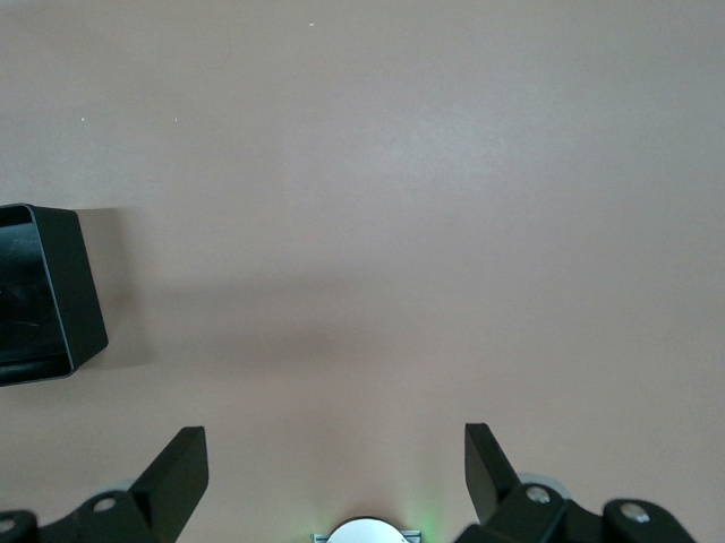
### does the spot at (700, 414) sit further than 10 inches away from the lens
yes

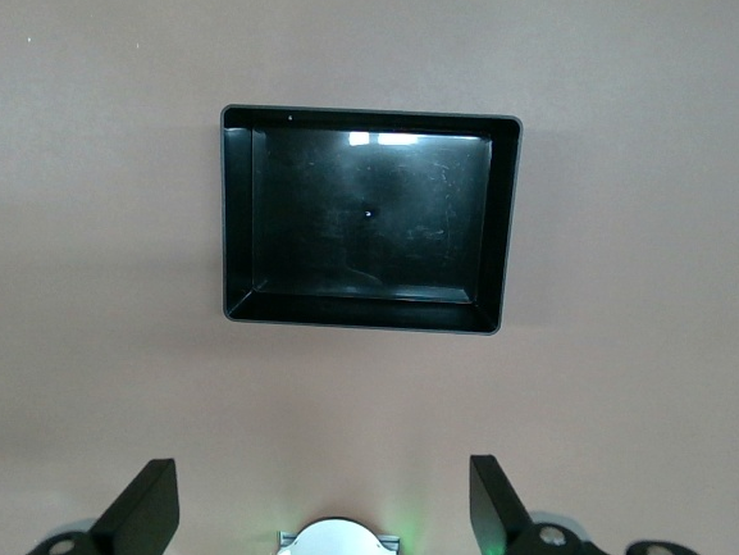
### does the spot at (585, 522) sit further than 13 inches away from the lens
yes

